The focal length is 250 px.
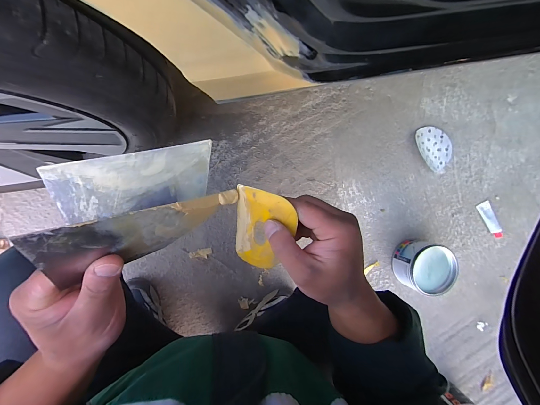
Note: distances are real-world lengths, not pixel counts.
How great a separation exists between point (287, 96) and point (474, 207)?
2.389 feet

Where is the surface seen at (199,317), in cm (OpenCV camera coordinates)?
(-20.7, 33.7, 71.8)

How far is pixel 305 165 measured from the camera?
28.98 inches

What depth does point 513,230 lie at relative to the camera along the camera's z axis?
33.92 inches

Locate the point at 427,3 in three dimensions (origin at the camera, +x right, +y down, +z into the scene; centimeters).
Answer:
(23.0, -29.0, 35.8)

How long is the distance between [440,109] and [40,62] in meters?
0.955

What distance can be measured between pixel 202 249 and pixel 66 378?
488 millimetres

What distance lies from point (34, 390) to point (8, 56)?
27.4cm

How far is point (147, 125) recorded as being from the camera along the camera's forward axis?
371 mm

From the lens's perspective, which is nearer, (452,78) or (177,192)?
(177,192)

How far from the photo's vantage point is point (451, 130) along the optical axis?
2.611 feet

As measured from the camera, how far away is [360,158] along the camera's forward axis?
760 mm

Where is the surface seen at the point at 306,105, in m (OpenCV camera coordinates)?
(0.108, -0.287, 0.730)

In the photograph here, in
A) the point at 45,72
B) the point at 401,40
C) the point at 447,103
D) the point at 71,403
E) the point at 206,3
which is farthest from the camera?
the point at 447,103

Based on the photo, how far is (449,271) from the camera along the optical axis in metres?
0.727

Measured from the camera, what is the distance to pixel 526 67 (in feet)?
2.762

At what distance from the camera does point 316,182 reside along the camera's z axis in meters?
0.744

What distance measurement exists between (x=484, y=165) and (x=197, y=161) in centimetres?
98.7

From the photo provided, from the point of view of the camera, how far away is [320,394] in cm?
27.5

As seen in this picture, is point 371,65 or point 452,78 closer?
point 371,65

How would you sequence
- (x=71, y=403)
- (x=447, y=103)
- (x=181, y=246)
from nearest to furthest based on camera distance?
(x=71, y=403) → (x=181, y=246) → (x=447, y=103)

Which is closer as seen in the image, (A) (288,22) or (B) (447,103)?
(A) (288,22)

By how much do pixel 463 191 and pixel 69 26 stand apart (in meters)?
1.022
